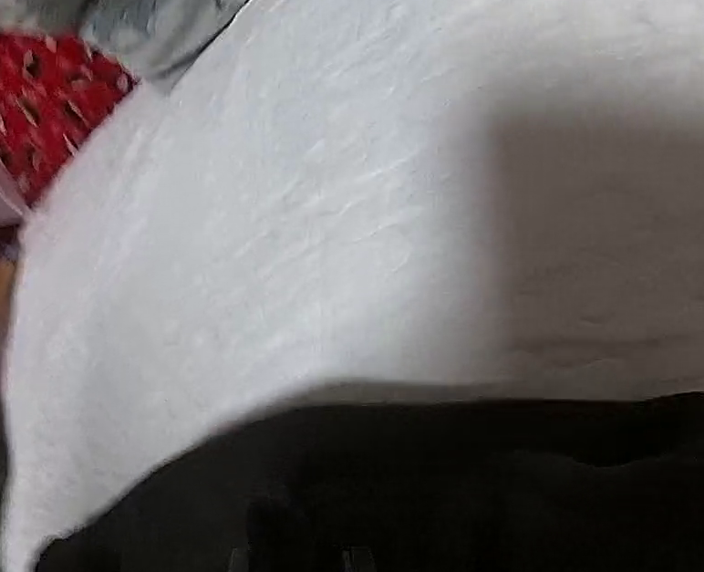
Which is closer to the camera if you compare point (437, 93) and point (76, 240)? Answer in JSON.
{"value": "point (437, 93)"}
From this vantage point, how far off is point (47, 109) (cm)? Answer in JSON.
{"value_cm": 53.5}
Point (640, 492) and point (441, 481): which one is nearer to the camera? Answer in JSON.
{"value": "point (640, 492)"}
How far away from the viewer does point (697, 95) sit (cm)? Answer in JSON.
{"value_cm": 11.6}
Point (264, 36): more than 19 cm from the lens or not? Answer in JSON.
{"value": true}
What's the spatial distance between point (264, 36) and point (437, 93) (cm)? Answer in JSON.
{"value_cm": 14.5}
